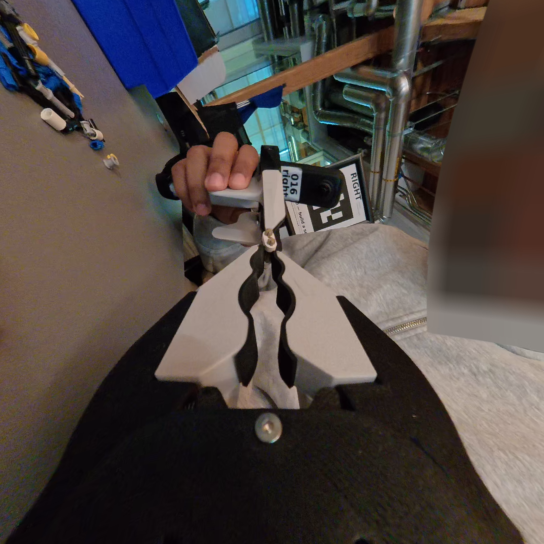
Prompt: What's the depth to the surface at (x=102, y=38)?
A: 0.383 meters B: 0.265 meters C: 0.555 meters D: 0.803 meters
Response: B

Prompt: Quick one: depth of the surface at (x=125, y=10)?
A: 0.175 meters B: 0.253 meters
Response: B

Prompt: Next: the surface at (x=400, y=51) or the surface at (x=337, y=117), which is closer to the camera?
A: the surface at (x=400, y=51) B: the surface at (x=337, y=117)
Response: A

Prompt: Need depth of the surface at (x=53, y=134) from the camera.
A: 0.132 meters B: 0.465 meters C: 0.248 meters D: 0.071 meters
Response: A

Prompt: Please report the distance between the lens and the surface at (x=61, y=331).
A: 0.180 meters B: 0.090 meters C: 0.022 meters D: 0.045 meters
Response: B

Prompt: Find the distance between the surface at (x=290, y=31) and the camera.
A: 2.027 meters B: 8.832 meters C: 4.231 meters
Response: C

